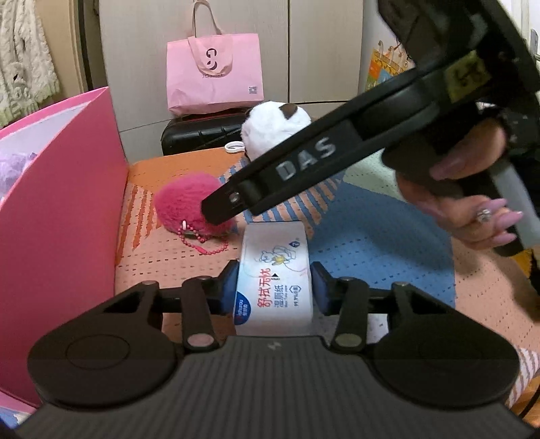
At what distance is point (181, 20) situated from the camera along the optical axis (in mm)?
653

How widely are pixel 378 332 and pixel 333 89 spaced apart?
108.4cm

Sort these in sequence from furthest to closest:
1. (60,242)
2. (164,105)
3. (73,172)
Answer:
(164,105)
(73,172)
(60,242)

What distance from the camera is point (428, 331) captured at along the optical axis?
0.056 m

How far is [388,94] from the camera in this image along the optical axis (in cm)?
6.8

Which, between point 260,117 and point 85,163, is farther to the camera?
point 260,117

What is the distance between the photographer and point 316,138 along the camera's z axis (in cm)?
8.1

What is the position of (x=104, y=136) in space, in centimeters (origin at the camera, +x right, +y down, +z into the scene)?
(-15.5, -6.6, 18.7)

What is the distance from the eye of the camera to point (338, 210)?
0.221m

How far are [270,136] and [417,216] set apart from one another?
161 mm

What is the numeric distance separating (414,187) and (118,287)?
20.2 centimetres

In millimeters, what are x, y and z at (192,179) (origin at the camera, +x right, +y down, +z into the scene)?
(-62, -23, 189)

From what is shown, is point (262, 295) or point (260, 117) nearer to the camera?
point (262, 295)

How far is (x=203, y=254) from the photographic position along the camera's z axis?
181 millimetres

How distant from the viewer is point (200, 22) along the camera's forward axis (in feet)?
2.232

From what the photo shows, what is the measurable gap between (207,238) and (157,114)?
2.786 ft

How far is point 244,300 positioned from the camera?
12.9cm

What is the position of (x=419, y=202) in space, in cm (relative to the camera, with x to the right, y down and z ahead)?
(7.9, -0.4, 11.9)

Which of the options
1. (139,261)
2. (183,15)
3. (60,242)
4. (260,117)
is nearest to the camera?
(60,242)

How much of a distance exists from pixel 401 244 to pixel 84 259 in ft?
0.752

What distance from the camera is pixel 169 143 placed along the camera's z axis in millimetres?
729

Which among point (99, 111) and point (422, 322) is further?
point (99, 111)

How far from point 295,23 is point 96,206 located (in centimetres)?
97.0
